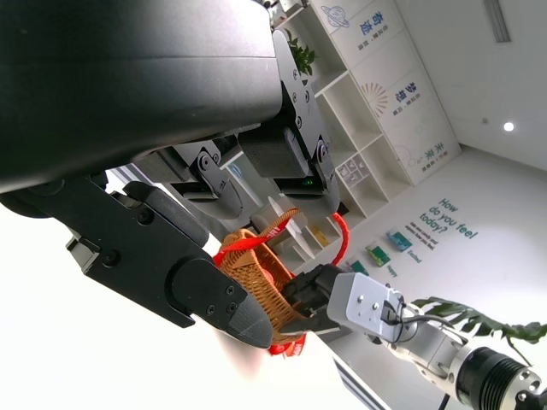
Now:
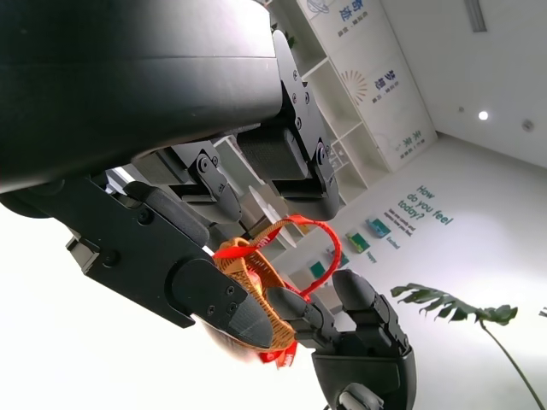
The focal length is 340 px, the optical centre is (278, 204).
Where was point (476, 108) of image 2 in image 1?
[500, 118]
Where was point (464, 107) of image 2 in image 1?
[488, 118]
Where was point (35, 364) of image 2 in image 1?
[49, 329]
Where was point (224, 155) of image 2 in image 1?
[244, 168]
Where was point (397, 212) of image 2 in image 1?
[418, 225]
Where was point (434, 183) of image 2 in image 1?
[458, 195]
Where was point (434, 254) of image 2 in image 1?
[458, 268]
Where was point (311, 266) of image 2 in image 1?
hidden
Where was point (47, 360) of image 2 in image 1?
[60, 327]
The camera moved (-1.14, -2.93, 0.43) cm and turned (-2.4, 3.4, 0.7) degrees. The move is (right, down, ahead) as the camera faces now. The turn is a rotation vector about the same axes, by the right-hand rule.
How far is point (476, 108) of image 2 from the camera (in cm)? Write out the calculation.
Match in image 1: (500, 118)
Lens distortion: small
With the camera's turn undone = (500, 118) rotated by (2.4, -3.4, -0.7) degrees = (473, 104)
Parallax in y = 104 − 108 = -4 px, too small to triangulate
Estimated depth ≈ 320.2 cm
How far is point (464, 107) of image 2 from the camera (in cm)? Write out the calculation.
Match in image 1: (488, 118)
Lens distortion: small
With the camera's turn undone = (488, 118) rotated by (2.4, -3.4, -0.7) degrees = (462, 103)
Parallax in y = 103 − 107 = -4 px, too small to triangulate
Estimated depth ≈ 333.7 cm
